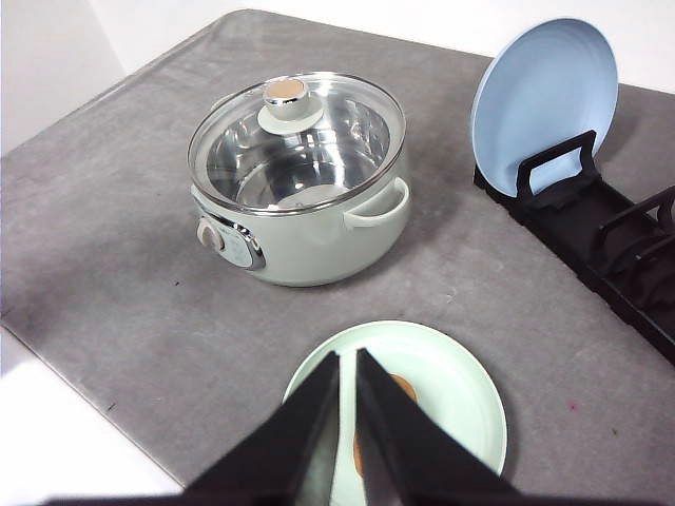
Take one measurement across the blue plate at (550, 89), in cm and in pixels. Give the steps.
Actual size ≈ 19.3 cm
Edge pixels: (472, 139), (615, 62)
Size in pixels = √((615 − 472)² + (139 − 62)²) = 162 px
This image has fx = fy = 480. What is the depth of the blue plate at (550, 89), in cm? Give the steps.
Distance from the camera = focal length × actual size ÷ size in pixels = 480 × 19.3 ÷ 162 = 57.2 cm
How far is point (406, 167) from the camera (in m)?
0.512
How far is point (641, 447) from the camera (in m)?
0.408
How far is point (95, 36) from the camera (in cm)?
147.1
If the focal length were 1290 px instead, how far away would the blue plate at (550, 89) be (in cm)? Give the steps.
Distance from the camera = focal length × actual size ÷ size in pixels = 1290 × 19.3 ÷ 162 = 153.7 cm
